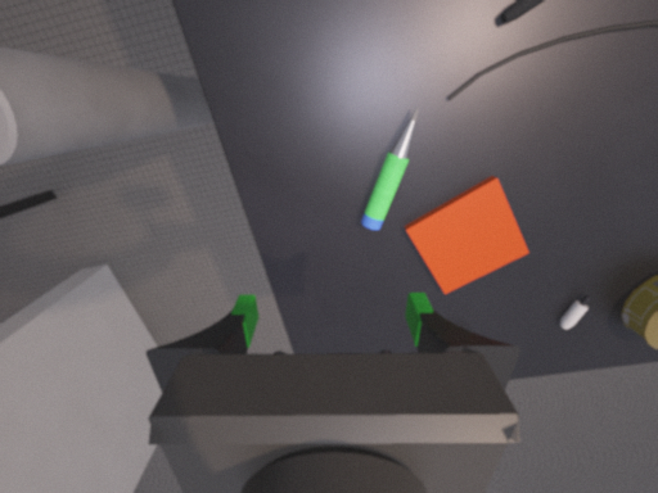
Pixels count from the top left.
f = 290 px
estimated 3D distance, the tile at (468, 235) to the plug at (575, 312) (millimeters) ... 157
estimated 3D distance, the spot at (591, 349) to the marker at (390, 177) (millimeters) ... 331
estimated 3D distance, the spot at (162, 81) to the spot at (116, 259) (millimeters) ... 1251
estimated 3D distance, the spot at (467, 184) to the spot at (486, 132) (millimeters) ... 43
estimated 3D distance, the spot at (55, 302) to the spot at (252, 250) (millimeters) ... 759
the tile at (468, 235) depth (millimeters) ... 271
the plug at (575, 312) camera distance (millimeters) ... 309
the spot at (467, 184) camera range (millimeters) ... 259
